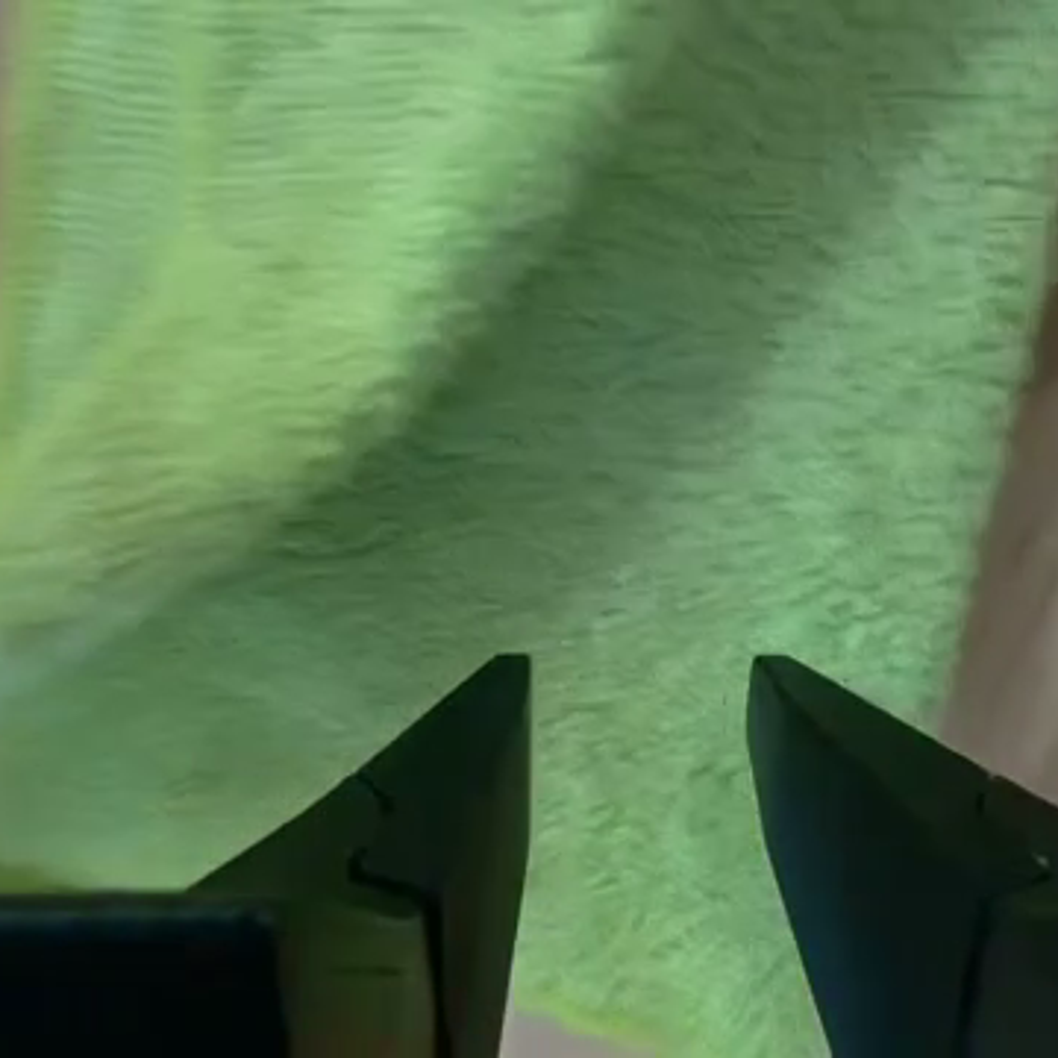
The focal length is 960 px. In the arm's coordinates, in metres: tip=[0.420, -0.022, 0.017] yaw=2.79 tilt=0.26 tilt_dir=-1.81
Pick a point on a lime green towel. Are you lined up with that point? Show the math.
Lime green towel: at (512, 295)
Going straight down, the gripper lands at: (645, 653)
Gap right in the picture ≈ -0.018 m
Gap up in the picture ≈ 0.051 m
Picture right, in the arm's axes = (cos(yaw), sin(yaw)) = (cos(2.79), sin(2.79)) = (-0.939, 0.344)
Picture up, in the arm's axes = (-sin(yaw), cos(yaw)) = (-0.344, -0.939)
Move = gap right * picture right + gap up * picture up = -0.018 * (-0.939, 0.344) + 0.051 * (-0.344, -0.939) = (-0.001, -0.054) m
Target = tip + move = (0.420, -0.022) + (-0.001, -0.054) = (0.419, -0.076) m
Distance to move = sqrt((-0.001)^2 + (-0.054)^2) = 0.054 m
Lined up (within 0.02 m)? 0.054 >= 0.02, so no
